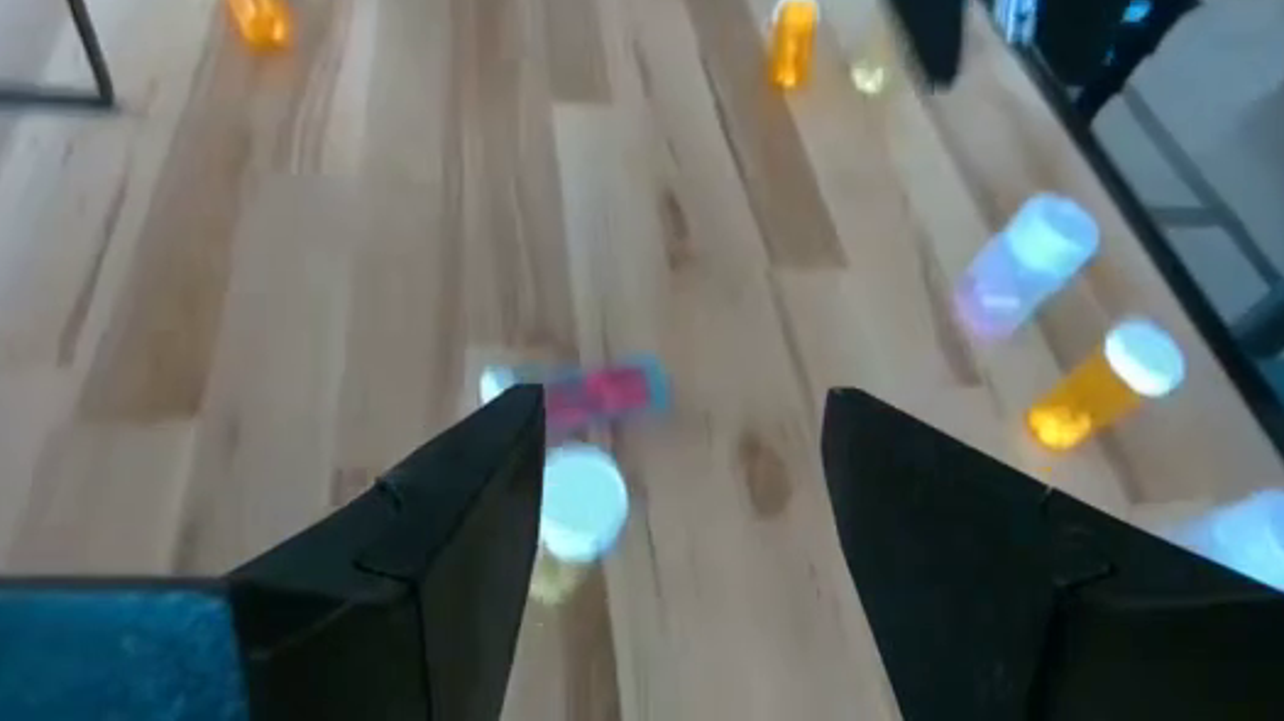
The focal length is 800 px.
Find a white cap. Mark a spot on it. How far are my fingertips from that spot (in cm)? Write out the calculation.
Where the fingertips would meet: at (699, 426), depth ≈ 11.0 cm
White cap: at (585, 487), depth ≈ 21.5 cm
Ahead = object depth - fingertip depth = 21.5 - 11.0 = 10.5 cm
Right of the fingertips ≈ -2.1 cm
Down from the fingertips ≈ 3.5 cm
Straight-line distance = √(ahead² + right² + down²) = √(10.5² + (-2.1)² + 3.5²) = 11.3 cm
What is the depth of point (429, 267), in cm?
32.4
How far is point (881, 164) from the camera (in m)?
0.43
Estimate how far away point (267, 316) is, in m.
0.29
